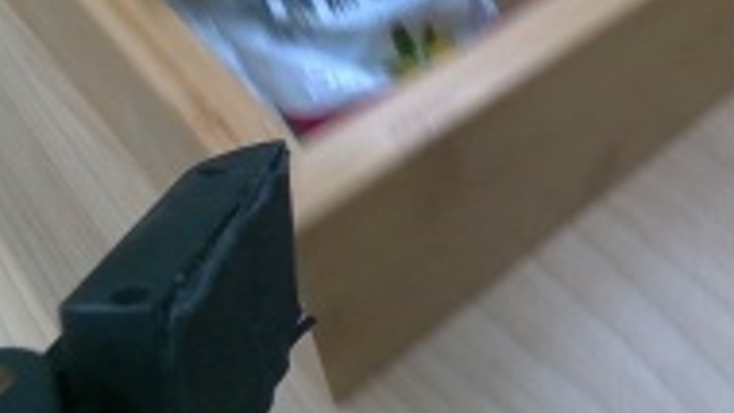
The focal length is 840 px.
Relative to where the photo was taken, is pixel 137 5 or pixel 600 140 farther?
pixel 600 140

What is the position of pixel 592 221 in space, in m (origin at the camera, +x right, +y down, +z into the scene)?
(0.059, 0.004, 0.214)

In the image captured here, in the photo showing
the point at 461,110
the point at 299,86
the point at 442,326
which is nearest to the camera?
the point at 461,110

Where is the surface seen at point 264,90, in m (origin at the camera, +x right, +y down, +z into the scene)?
(-0.020, -0.024, 0.176)

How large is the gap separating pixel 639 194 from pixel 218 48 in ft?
0.376

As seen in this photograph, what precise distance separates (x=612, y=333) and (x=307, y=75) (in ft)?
0.306

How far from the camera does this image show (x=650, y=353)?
0.634ft

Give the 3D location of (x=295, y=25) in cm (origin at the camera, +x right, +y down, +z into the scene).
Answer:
(-1.4, -3.8, 17.5)

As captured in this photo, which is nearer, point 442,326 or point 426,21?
point 426,21

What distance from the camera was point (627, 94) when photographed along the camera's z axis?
18.4cm

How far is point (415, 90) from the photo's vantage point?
0.474 feet

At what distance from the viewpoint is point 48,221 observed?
0.229 m

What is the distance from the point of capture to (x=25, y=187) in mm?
236

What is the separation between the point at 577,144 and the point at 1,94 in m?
0.167

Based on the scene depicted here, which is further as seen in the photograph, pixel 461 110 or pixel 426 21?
pixel 426 21

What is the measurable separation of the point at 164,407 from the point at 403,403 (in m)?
0.132

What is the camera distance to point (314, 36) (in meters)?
0.176

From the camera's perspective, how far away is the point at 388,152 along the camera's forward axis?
140 mm

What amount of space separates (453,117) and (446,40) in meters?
0.042

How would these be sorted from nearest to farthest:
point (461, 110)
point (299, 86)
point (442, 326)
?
point (461, 110) → point (299, 86) → point (442, 326)

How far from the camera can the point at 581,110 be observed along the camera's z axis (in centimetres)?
17.4

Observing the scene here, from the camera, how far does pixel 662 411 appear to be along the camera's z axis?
18.6cm

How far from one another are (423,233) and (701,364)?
0.258ft
